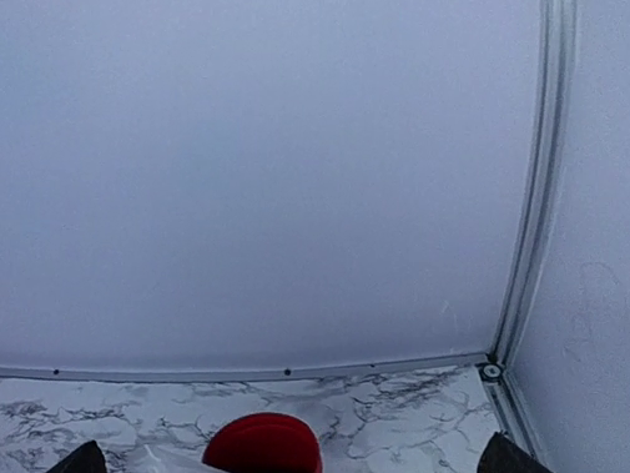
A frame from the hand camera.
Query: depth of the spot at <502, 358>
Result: 63.0 centimetres
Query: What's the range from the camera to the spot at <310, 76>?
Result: 45.4 centimetres
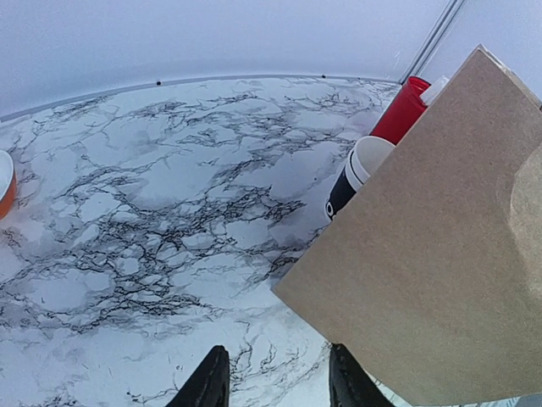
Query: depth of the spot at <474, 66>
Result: 9.6 centimetres
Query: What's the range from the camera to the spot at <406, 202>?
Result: 15.6 centimetres
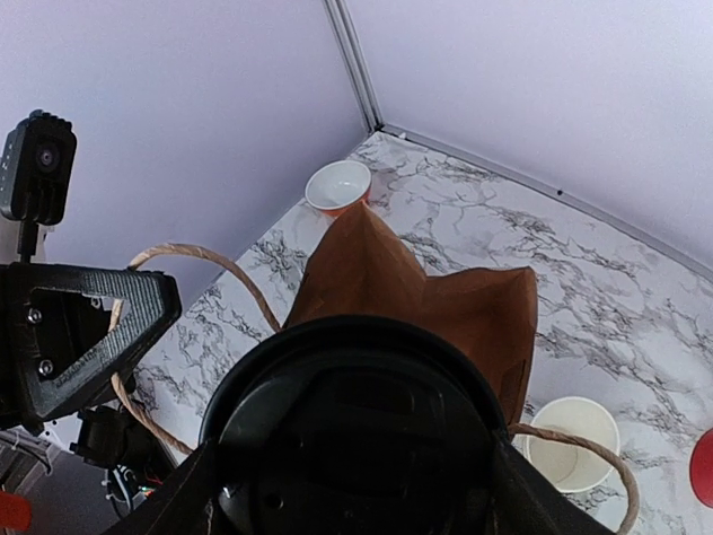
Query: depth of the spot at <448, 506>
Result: 8.1 centimetres
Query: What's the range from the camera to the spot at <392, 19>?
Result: 58.1 centimetres
